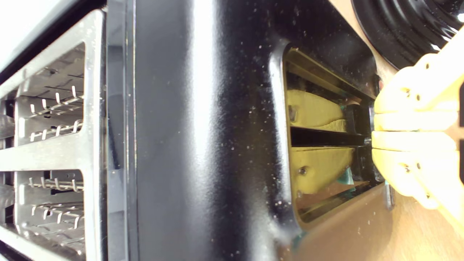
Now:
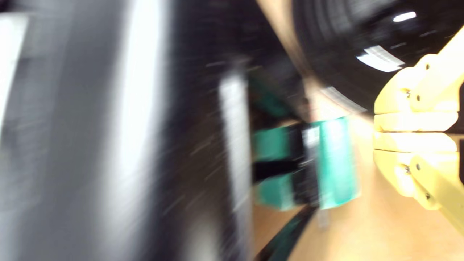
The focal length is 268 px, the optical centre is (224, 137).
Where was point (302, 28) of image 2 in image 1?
out of view
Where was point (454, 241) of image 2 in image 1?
out of view
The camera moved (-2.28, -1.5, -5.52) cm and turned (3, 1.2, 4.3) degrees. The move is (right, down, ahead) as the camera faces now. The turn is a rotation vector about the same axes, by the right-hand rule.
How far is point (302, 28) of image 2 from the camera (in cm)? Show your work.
Same point in image 1: out of view, so can't triangulate
Estimated depth ≈ 31.8 cm
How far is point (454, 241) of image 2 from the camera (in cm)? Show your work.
Same point in image 1: out of view, so can't triangulate
Estimated depth ≈ 26.5 cm
